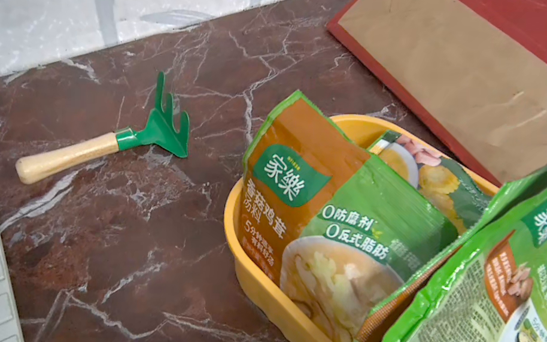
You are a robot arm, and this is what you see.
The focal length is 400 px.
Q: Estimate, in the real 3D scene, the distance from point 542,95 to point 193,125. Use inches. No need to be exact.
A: 12 inches.
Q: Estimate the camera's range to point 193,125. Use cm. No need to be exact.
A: 40 centimetres.
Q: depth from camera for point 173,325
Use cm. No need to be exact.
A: 27 centimetres.
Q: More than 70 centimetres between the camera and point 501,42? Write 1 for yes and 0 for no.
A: 0
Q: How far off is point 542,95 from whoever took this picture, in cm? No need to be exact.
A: 41 centimetres.
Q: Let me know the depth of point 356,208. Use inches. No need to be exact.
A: 8 inches.
